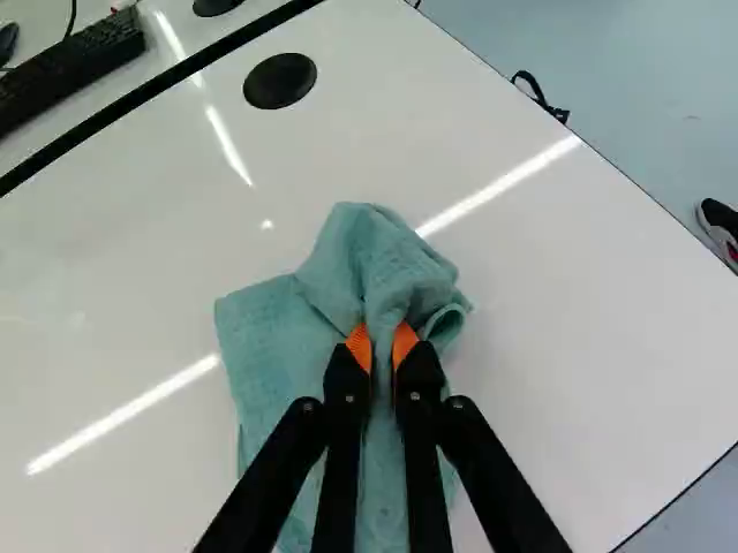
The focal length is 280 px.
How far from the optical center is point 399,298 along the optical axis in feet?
0.48

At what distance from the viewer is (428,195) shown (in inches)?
9.77

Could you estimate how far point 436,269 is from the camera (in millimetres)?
157

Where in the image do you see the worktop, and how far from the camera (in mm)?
[552,333], 200 mm

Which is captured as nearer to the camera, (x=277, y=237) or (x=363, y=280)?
(x=363, y=280)

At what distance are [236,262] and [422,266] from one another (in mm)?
182

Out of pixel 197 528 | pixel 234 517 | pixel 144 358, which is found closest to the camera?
pixel 234 517

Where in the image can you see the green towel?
(334, 300)

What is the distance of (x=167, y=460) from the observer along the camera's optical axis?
0.20 metres

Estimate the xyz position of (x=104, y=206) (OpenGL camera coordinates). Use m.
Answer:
(-0.300, 0.086, -0.292)

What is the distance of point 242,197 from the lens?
0.27 meters

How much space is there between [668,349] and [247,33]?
56.1 cm

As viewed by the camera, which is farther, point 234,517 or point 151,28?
point 151,28

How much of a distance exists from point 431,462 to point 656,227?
25.8 centimetres

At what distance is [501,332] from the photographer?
0.671 ft

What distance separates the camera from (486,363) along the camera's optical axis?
199 mm

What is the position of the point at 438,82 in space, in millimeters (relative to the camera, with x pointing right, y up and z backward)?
(62, 215, -288)

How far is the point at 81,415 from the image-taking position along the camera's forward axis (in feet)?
0.73

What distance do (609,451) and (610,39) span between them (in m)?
1.95
